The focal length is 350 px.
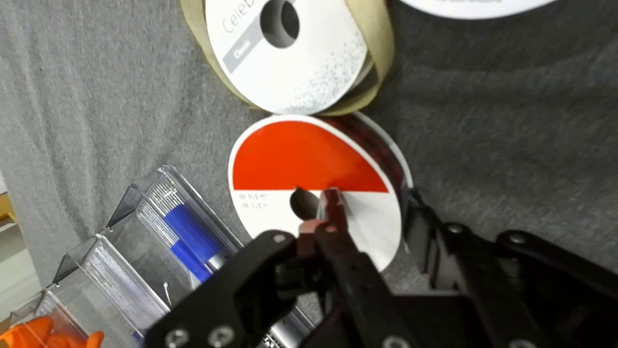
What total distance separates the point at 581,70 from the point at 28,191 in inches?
21.71

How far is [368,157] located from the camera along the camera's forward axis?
15.1 centimetres

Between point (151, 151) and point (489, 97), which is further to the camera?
point (151, 151)

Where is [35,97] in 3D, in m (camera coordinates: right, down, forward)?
(-0.253, -0.073, 0.329)

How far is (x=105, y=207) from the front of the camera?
357 millimetres

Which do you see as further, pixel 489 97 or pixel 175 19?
pixel 175 19

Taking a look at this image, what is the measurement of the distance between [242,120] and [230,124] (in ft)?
0.038

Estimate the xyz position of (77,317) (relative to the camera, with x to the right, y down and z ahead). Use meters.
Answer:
(-0.205, 0.125, 0.315)

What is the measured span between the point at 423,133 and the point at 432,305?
9.5 centimetres

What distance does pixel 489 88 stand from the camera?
14.5 centimetres

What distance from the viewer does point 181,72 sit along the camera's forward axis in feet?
0.734

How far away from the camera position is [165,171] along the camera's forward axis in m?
0.266

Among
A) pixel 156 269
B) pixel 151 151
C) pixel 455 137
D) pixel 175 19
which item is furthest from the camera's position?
pixel 156 269

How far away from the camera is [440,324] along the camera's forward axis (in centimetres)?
8.6

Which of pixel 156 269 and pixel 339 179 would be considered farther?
pixel 156 269

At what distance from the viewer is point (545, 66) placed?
5.24 inches

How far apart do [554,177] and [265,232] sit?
0.401 ft

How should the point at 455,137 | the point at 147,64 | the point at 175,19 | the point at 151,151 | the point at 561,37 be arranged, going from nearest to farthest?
the point at 561,37 → the point at 455,137 → the point at 175,19 → the point at 147,64 → the point at 151,151

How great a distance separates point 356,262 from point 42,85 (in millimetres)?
342

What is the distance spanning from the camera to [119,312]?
32.6 cm

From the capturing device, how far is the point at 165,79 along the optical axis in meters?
0.234

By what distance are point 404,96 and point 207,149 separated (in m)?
0.141

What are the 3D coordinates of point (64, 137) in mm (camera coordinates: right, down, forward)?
(-229, -37, 333)
